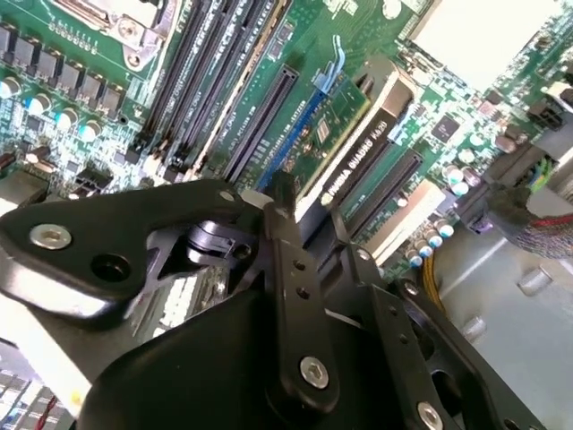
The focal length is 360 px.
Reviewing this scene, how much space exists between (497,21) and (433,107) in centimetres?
4.5

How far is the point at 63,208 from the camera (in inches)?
2.87

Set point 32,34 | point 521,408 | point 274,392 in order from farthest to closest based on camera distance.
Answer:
point 32,34
point 521,408
point 274,392

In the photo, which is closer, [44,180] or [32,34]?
[32,34]

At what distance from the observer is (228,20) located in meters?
0.161

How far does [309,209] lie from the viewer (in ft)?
0.438

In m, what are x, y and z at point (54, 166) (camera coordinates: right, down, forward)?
(-0.130, -0.027, 0.198)

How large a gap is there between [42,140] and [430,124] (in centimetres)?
20.9

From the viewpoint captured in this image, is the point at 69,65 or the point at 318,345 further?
the point at 69,65

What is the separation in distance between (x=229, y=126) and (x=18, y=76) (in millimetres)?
106

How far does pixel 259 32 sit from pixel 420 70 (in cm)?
8.1

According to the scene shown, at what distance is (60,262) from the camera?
0.062m

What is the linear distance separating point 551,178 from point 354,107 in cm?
12.7

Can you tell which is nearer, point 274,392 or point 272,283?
point 274,392

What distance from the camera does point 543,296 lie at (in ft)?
0.530

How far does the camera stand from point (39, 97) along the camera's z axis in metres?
0.175

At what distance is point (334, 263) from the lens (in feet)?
0.409

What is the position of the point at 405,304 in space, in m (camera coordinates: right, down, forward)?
(0.038, 0.029, 0.113)

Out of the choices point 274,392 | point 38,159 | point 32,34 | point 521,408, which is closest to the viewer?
point 274,392

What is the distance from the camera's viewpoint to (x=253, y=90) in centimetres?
17.8

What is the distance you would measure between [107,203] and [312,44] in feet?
0.423

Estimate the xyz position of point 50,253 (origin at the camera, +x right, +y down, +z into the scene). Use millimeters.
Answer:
(-42, 7, 63)

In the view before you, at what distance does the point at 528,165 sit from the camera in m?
0.175
